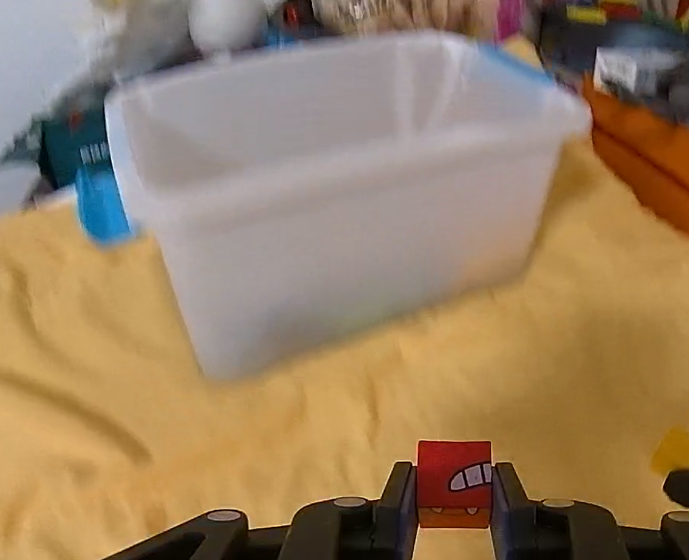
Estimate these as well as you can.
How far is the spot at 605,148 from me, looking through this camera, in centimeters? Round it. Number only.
54

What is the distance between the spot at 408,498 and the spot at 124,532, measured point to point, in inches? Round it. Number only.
8

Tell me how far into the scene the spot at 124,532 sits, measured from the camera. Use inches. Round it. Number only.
10

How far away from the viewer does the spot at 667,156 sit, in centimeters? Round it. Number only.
45

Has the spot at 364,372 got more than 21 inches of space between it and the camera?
No.

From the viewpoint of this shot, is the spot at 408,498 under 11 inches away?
Yes.

